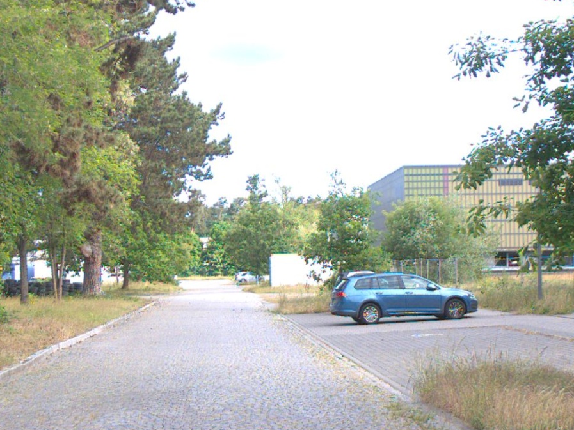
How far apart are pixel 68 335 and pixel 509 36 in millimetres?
15963

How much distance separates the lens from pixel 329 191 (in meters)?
43.8

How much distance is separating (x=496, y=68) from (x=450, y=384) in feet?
11.5

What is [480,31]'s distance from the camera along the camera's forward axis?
11520 millimetres

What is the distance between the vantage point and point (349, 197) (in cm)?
4301

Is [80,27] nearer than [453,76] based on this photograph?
No

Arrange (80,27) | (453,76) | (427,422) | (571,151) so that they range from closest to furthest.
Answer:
(427,422)
(453,76)
(571,151)
(80,27)

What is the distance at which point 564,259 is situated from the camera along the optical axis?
12.5 m

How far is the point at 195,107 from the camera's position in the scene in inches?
2122

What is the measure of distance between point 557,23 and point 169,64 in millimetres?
46571

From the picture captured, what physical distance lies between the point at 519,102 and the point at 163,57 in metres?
43.5

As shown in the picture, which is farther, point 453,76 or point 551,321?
point 551,321

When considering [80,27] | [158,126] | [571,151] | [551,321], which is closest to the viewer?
[571,151]

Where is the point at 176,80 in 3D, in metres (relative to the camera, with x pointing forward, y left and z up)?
(54.84, 5.85, 6.76)

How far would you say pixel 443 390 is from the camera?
12618mm

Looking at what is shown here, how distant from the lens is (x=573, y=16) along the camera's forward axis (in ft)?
39.8

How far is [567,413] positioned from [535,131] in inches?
127

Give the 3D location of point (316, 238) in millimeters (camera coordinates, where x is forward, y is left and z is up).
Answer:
(43288, -1216, -948)

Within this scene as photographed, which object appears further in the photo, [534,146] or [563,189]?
[563,189]

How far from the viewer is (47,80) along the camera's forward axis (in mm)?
15336

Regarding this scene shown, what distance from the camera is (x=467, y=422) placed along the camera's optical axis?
10744mm

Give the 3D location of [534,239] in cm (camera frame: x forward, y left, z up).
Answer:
(1226, -287, -27)

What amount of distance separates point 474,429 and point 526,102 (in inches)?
147
